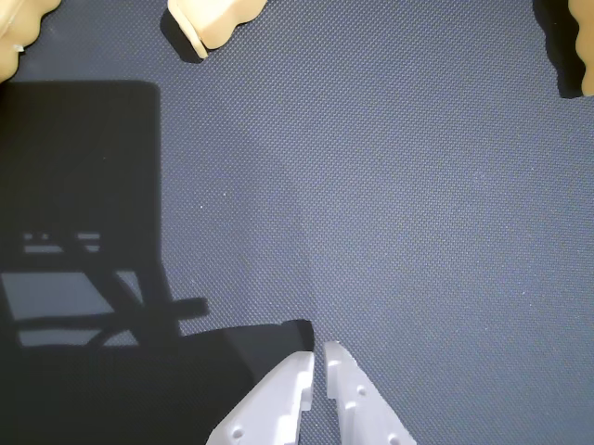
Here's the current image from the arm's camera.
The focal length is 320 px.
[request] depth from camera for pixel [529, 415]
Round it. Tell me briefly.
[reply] Approximately 12 centimeters.
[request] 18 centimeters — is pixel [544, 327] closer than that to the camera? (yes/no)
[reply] Yes
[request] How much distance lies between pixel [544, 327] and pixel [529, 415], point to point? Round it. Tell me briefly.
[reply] Close to 3 centimeters.
